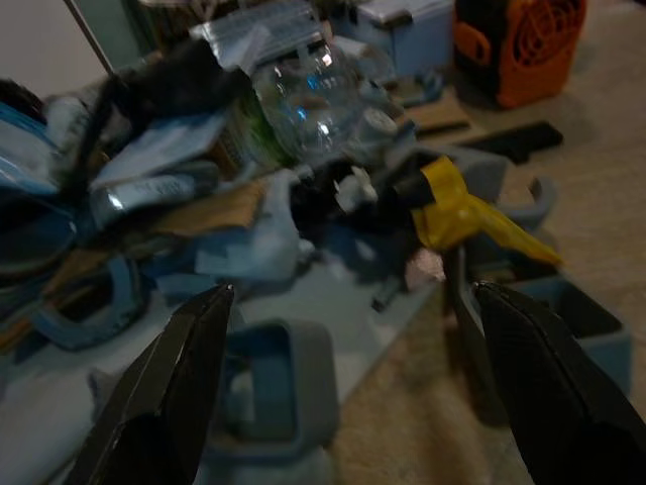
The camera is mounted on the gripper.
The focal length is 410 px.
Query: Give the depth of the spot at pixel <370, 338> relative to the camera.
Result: 0.17m.
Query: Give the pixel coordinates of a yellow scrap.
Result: <458, 207>
